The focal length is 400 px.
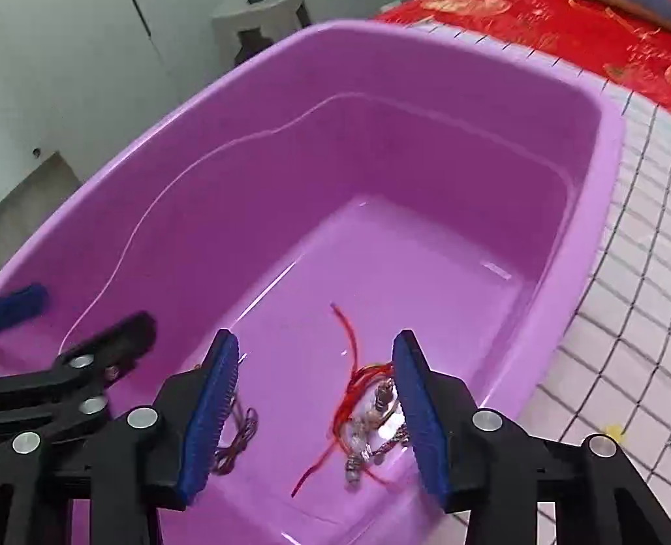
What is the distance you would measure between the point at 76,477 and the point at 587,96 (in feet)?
0.916

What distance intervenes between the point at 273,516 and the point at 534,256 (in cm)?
28.7

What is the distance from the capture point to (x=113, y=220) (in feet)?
0.769

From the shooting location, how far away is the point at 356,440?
0.931 ft

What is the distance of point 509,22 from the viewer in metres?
0.637

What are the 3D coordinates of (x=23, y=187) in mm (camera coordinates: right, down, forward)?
(-1648, -428, 1619)

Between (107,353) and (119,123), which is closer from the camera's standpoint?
(107,353)

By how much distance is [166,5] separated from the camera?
1158 mm

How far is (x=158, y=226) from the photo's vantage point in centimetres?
26.5

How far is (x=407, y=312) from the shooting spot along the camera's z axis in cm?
33.6

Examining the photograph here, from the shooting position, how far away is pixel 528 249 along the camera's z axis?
0.992 ft

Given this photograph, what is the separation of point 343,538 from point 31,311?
0.821 feet

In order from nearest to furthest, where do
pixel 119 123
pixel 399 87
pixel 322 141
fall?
pixel 399 87
pixel 322 141
pixel 119 123

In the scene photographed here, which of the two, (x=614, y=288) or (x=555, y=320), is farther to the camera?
(x=614, y=288)

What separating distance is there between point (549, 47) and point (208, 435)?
30.44 inches

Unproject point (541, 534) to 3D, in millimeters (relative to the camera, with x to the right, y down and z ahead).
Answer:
(152, 193, 219)

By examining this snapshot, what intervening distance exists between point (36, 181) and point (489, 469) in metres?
2.268

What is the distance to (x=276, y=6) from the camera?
41.90 inches

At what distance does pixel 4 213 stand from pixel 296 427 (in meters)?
2.133

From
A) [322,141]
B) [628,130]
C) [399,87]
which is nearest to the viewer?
[399,87]

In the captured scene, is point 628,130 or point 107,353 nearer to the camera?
point 107,353

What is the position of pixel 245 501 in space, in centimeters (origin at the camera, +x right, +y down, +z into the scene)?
(-6.7, 17.9, 26.9)

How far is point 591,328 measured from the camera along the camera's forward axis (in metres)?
0.293
